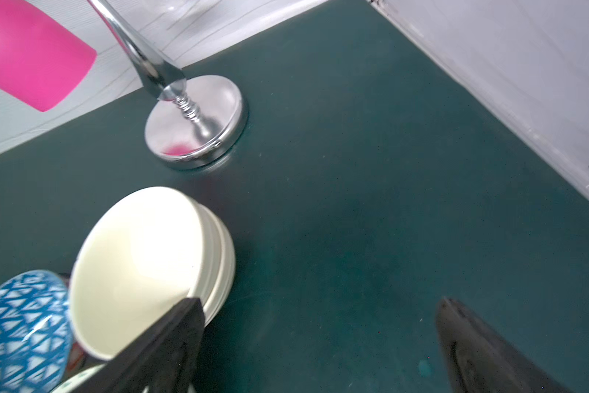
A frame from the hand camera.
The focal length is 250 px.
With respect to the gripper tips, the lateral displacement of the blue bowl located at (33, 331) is 22.5 cm left.
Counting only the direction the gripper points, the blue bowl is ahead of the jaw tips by 6.1 cm.
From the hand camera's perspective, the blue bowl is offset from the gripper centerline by 10.7 cm down.
